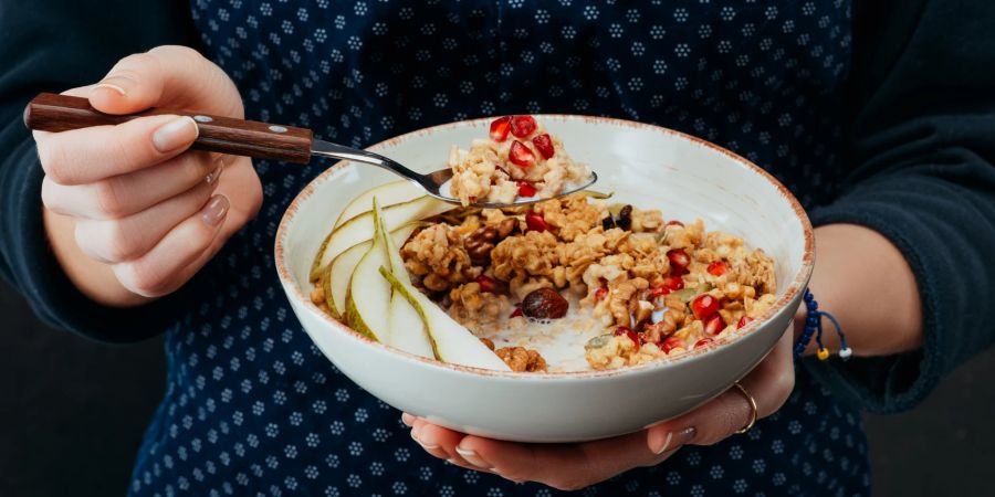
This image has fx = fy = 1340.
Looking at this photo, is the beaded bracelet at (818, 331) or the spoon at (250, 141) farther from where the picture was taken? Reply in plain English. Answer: Between the beaded bracelet at (818, 331) and the spoon at (250, 141), the one lying at greater depth is the beaded bracelet.
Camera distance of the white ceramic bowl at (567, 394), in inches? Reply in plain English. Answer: The camera sees the white ceramic bowl at (567, 394) at a depth of 17.1 in.
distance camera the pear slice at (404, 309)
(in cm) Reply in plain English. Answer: From where the picture was taken, the pear slice at (404, 309) is about 50.0 cm away.
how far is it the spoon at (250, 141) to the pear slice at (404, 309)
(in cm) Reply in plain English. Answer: The estimated distance from the pear slice at (404, 309) to the spoon at (250, 141) is 8.4 cm.
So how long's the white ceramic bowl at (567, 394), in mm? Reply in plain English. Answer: Tip to tip, the white ceramic bowl at (567, 394) measures about 180 mm.
